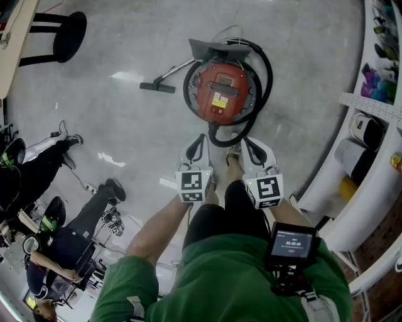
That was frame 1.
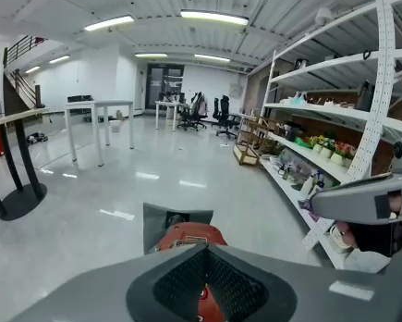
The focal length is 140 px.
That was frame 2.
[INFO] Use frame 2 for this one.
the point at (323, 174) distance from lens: 4.5 ft
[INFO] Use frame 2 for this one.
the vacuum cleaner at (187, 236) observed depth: 1.1 ft
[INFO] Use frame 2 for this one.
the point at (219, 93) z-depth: 19.7 ft
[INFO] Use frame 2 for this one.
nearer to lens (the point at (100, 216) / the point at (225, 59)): the point at (100, 216)
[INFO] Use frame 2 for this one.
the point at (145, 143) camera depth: 8.4 ft
